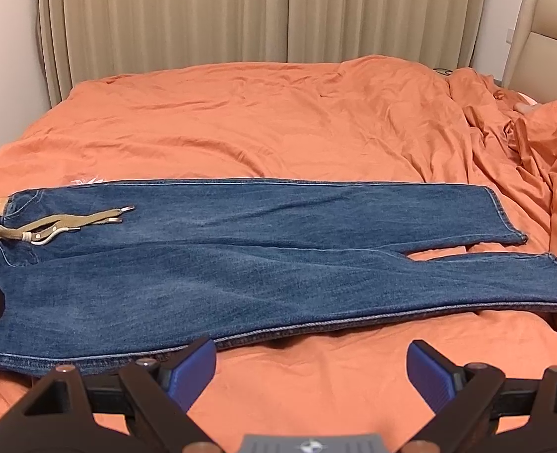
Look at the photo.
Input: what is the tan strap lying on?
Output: the blue jeans, near the waist end
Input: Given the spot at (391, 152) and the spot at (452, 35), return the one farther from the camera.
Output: spot at (452, 35)
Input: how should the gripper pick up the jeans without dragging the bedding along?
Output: pinch only the denim, lift slowly
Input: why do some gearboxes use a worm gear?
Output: It gives a large speed reduction in a compact space and often resists being driven backwards.
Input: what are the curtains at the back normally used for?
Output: covering a window, blocking light
